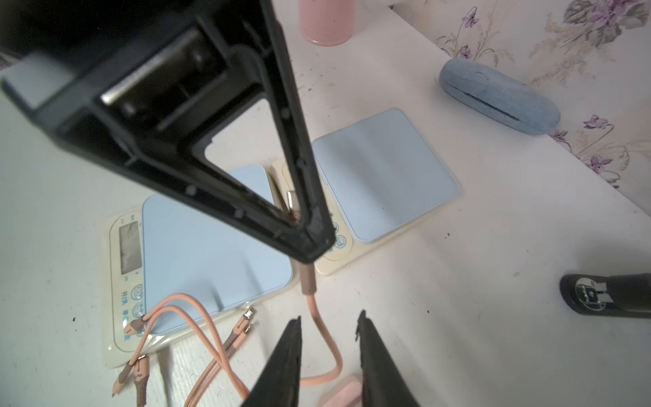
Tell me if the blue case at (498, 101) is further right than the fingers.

yes

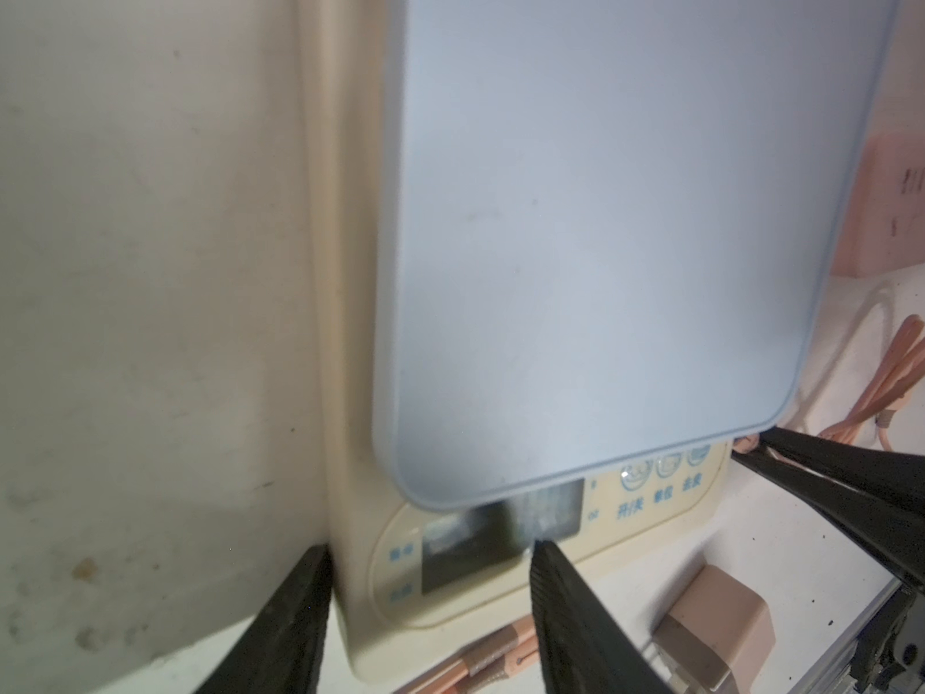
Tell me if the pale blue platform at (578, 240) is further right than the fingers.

yes

